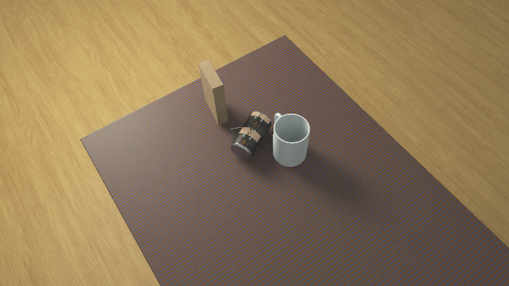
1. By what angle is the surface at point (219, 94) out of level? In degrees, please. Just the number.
90
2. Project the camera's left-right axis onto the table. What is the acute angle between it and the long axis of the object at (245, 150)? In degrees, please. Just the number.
62
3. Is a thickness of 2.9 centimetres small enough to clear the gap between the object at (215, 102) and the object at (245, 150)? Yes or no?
Yes
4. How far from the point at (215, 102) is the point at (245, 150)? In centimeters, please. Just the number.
14.9
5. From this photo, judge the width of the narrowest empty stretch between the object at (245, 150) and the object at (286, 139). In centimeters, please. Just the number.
1.0
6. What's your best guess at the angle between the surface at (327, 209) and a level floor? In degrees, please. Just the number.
0
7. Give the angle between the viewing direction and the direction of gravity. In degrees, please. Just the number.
33
